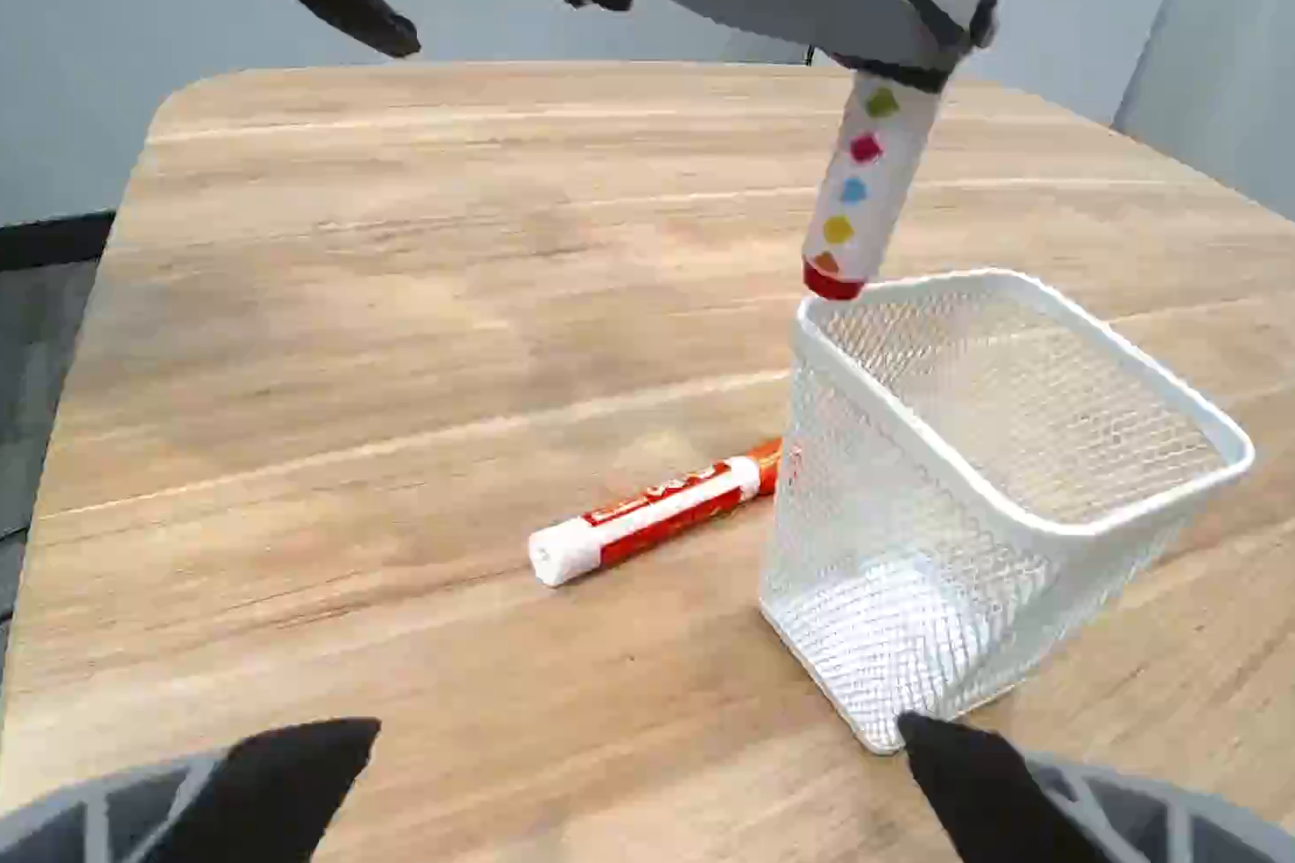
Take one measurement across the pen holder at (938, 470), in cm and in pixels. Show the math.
Actual span ≈ 13.3 cm
Edge pixels: (769, 621), (1097, 321)
Span in the image = √((1097 - 769)² + (621 - 321)²) = 445 px
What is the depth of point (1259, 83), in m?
2.178
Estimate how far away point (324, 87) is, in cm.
62.1
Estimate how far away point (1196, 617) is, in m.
0.315
